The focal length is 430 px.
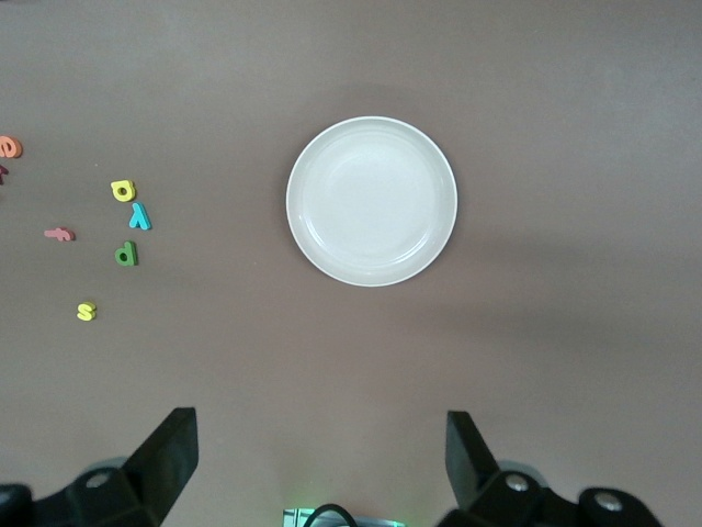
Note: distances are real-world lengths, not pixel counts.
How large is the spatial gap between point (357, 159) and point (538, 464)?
1.683 ft

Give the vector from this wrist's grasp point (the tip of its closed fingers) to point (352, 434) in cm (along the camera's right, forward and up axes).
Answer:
(0.9, 46.1, -18.9)

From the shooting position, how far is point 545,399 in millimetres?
588

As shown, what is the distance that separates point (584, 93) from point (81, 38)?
22.49 inches

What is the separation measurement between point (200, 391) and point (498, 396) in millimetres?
427

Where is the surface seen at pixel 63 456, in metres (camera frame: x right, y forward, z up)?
(-0.462, 0.669, -0.304)

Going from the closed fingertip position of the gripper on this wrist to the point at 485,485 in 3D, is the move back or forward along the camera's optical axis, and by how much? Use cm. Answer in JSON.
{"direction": "back", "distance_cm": 5.5}

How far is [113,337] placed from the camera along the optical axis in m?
0.597

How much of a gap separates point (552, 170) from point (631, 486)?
1.614 feet

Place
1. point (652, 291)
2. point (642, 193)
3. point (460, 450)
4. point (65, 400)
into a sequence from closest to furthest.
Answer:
point (460, 450), point (642, 193), point (652, 291), point (65, 400)

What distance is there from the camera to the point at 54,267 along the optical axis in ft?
1.862

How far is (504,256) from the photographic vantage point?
0.530 metres

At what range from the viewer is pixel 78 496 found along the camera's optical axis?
0.100 metres

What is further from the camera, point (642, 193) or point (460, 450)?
point (642, 193)

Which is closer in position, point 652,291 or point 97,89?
point 97,89

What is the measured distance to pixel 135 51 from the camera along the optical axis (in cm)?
48.0

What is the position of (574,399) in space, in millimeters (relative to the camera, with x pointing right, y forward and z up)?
(307, 586, -186)

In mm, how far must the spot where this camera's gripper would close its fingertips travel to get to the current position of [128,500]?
76

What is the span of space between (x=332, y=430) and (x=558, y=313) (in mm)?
357

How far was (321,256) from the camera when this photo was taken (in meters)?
0.527

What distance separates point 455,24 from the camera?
456 mm

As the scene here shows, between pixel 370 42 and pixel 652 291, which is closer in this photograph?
pixel 370 42

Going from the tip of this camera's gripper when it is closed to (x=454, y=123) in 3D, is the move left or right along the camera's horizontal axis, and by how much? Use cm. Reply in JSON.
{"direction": "right", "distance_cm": 12.7}

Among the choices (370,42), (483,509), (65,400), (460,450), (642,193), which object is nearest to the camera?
(483,509)

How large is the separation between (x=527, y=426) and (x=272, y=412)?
0.368 metres

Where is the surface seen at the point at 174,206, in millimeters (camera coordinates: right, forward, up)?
(-226, 534, 74)

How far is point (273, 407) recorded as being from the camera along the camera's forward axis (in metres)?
0.619
